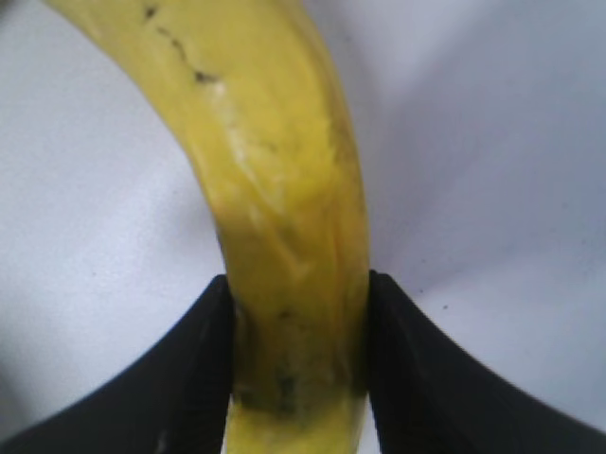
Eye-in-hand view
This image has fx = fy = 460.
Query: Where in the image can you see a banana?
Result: 276,170
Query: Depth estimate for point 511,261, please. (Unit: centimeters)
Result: 12.9
